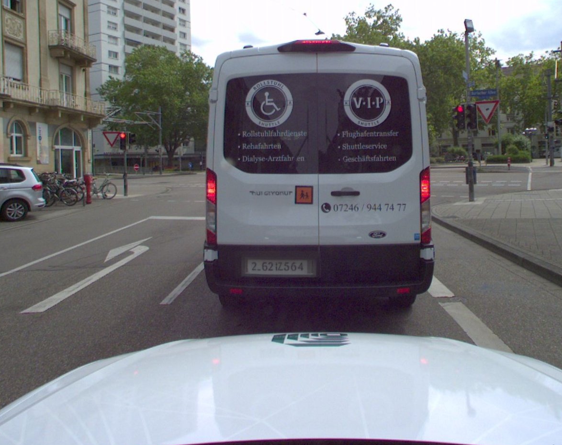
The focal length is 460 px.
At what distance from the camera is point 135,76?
7496 centimetres

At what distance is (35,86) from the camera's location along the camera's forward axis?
82.2 feet

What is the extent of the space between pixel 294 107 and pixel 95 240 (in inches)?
295

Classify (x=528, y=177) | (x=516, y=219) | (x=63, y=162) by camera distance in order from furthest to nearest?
(x=63, y=162) → (x=528, y=177) → (x=516, y=219)

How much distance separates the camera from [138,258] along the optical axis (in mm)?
7822

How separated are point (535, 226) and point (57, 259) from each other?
8.63 meters

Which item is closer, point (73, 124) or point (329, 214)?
point (329, 214)

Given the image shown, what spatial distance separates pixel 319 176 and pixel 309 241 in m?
0.53

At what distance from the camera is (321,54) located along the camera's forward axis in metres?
3.83

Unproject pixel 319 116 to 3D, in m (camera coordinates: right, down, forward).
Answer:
(0.33, -0.89, 3.84)

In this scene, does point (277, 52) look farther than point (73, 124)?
No

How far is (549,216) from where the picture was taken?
9538 millimetres

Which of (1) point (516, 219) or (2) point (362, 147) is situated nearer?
(2) point (362, 147)

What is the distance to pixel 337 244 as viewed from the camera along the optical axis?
3.79 m

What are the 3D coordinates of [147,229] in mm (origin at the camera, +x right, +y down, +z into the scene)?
(-3158, 109, 11395)

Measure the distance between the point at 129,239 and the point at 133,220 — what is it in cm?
375

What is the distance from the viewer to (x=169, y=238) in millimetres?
9697

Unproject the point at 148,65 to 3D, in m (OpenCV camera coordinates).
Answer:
(-22.10, -26.01, 75.95)

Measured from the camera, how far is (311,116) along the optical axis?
3.86m

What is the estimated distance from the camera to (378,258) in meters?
3.90

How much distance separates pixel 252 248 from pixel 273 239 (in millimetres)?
191

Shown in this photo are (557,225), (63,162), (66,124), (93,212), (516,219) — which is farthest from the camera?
(63,162)

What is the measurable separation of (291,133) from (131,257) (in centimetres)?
494
